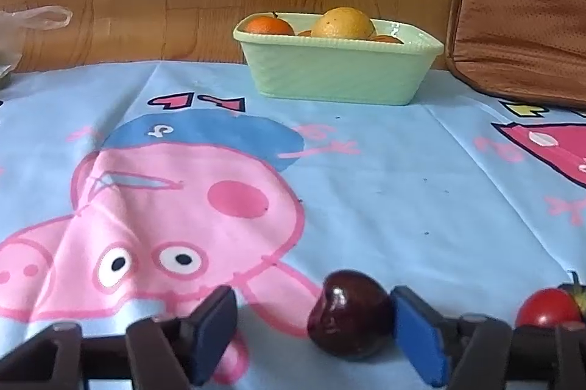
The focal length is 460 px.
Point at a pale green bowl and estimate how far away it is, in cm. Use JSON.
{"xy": [295, 68], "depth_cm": 34.1}
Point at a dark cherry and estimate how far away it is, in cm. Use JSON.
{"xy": [353, 315], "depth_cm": 14.1}
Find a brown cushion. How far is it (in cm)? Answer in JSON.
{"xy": [559, 10], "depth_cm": 49.4}
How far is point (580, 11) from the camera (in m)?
0.496
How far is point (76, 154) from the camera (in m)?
0.250
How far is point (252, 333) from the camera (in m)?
0.156
